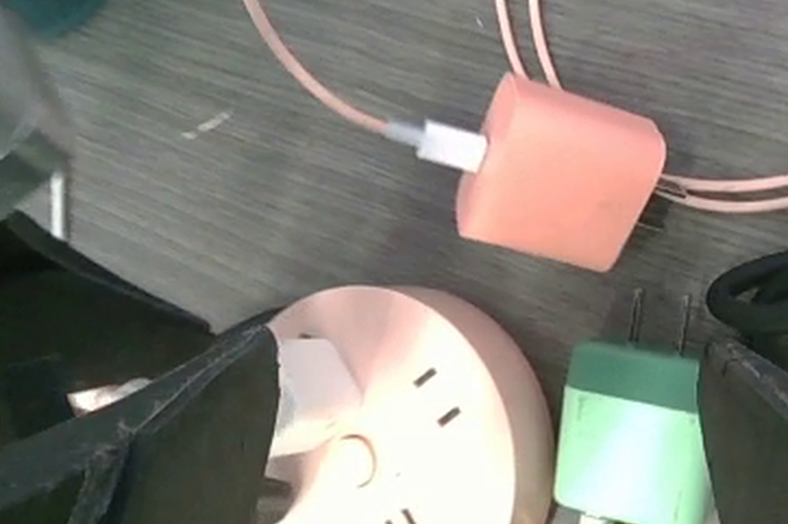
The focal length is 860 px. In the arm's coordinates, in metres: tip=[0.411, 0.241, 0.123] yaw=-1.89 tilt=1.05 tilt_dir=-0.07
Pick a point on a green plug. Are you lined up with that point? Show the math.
Green plug: at (636, 435)
Where the gripper would land if it went straight down: (606, 358)
Error right in the picture ≈ 0.008 m
Error up in the picture ≈ -0.020 m
Picture right, in the arm's axes = (cos(yaw), sin(yaw)) = (cos(-1.89), sin(-1.89)) = (-0.314, -0.949)
Picture up, in the arm's axes = (-sin(yaw), cos(yaw)) = (0.949, -0.314)
Move = error right · picture right + error up · picture up = 0.008 · (-0.314, -0.949) + (-0.020) · (0.949, -0.314) = (-0.021, -0.001) m
Target = tip + move = (0.411, 0.241) + (-0.021, -0.001) = (0.390, 0.240) m
Length of the move = √((-0.021)² + (-0.001)²) = 0.021 m
Lined up (within 0.02 m)? 0.021 ≥ 0.02, so no
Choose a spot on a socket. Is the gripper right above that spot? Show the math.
Socket: at (429, 494)
Where the gripper would land if it went straight down: (606, 358)
Error right in the picture ≈ -0.049 m
Error up in the picture ≈ -0.037 m
Picture right, in the arm's axes = (cos(yaw), sin(yaw)) = (cos(-1.89), sin(-1.89)) = (-0.314, -0.949)
Picture up, in the arm's axes = (-sin(yaw), cos(yaw)) = (0.949, -0.314)
Move = error right · picture right + error up · picture up = -0.049 · (-0.314, -0.949) + (-0.037) · (0.949, -0.314) = (-0.020, 0.058) m
Target = tip + move = (0.411, 0.241) + (-0.020, 0.058) = (0.391, 0.299) m
Length of the move = √((-0.020)² + 0.058²) = 0.061 m
Lined up (within 0.02 m)? 0.061 ≥ 0.02, so no
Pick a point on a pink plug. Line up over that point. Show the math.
Pink plug: at (560, 166)
Where the gripper would land if it went straight down: (606, 358)
Error right in the picture ≈ -0.007 m
Error up in the picture ≈ 0.048 m
Picture right, in the arm's axes = (cos(yaw), sin(yaw)) = (cos(-1.89), sin(-1.89)) = (-0.314, -0.949)
Picture up, in the arm's axes = (-sin(yaw), cos(yaw)) = (0.949, -0.314)
Move = error right · picture right + error up · picture up = -0.007 · (-0.314, -0.949) + 0.048 · (0.949, -0.314) = (0.048, -0.008) m
Target = tip + move = (0.411, 0.241) + (0.048, -0.008) = (0.459, 0.233) m
Length of the move = √(0.048² + (-0.008)²) = 0.049 m
Lined up before the move (within 0.02 m)? 0.049 ≥ 0.02, so no
